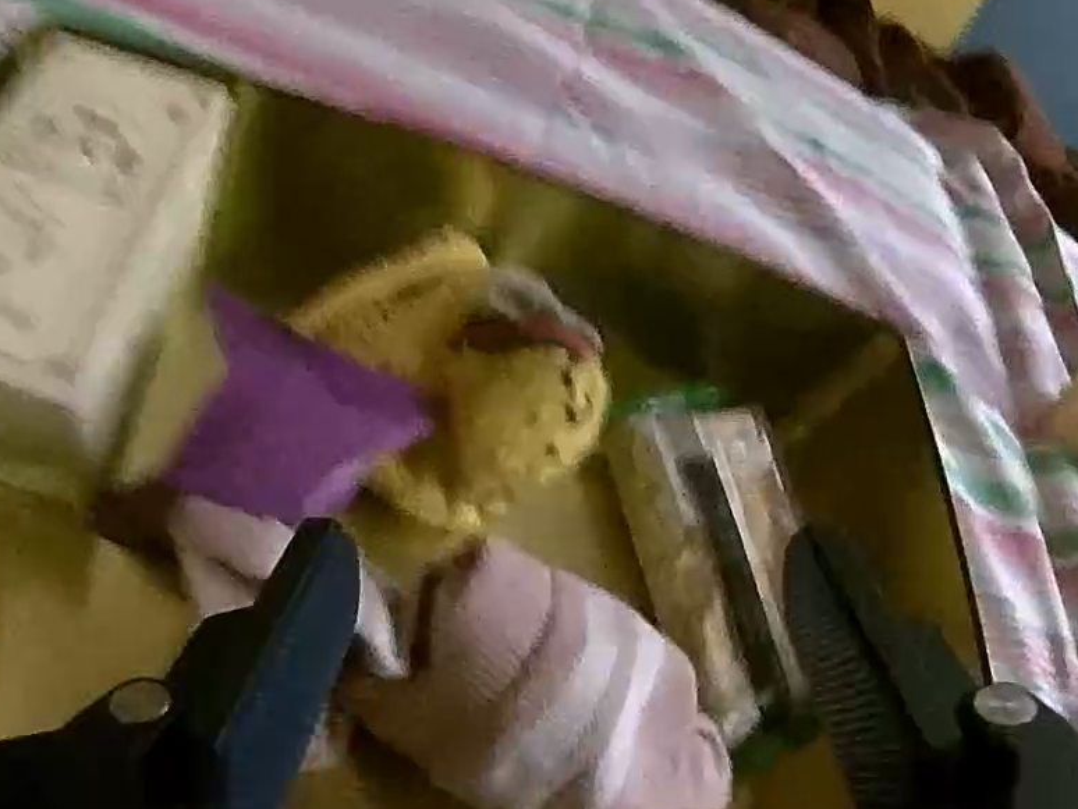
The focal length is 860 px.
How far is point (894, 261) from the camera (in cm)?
38.3
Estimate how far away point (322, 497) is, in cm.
16.8
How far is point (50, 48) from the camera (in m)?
0.178
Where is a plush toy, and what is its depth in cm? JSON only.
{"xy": [506, 365], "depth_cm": 19.0}
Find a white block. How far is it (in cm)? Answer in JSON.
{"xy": [11, 315], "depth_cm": 13.7}
